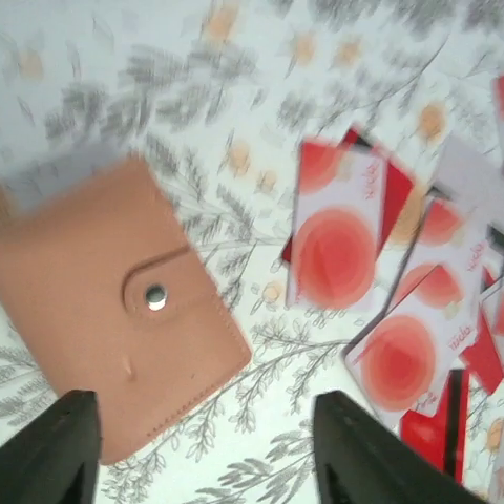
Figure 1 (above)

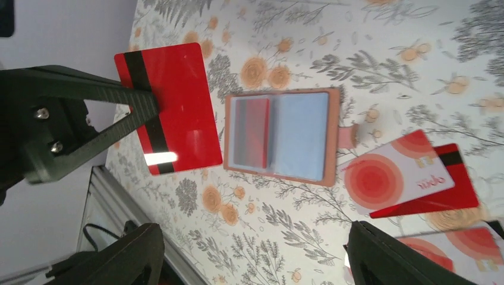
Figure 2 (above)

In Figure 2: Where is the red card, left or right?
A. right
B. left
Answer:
B.
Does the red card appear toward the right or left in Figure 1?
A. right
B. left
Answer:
A.
